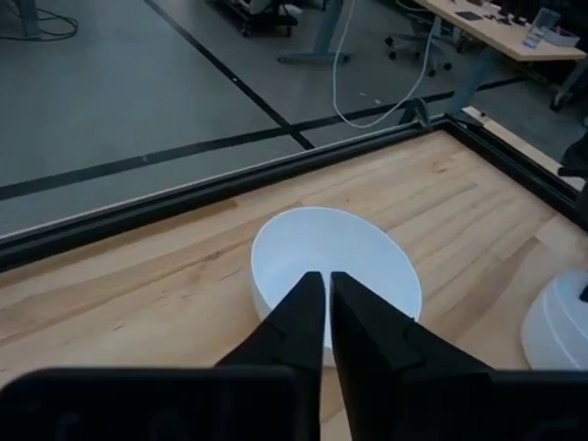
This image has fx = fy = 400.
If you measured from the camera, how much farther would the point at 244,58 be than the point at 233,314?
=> 2.36 m farther.
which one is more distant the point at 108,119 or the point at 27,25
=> My answer is the point at 27,25.
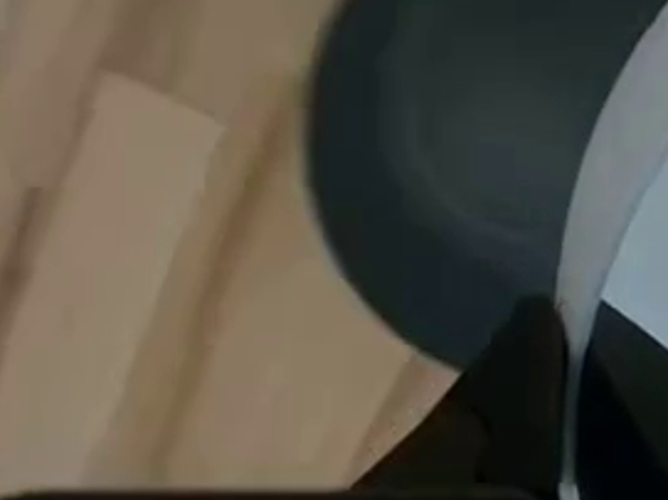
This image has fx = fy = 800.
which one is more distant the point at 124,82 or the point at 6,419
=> My answer is the point at 6,419.
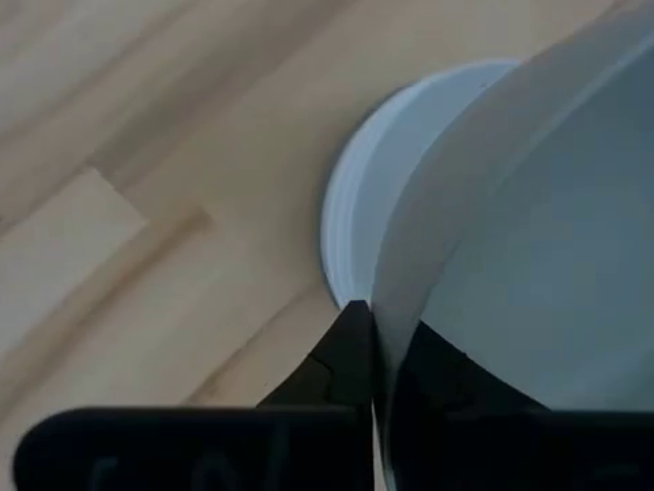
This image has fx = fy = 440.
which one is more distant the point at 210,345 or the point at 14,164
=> My answer is the point at 210,345.
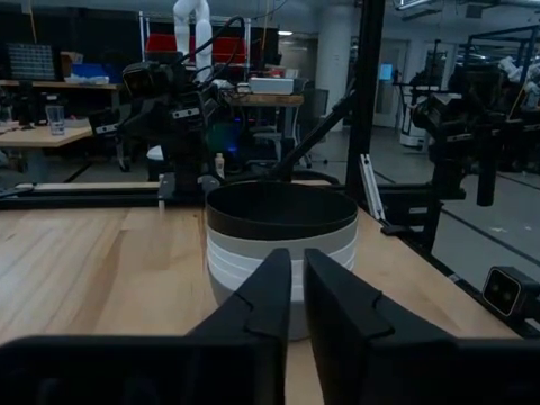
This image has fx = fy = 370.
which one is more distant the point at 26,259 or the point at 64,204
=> My answer is the point at 64,204.
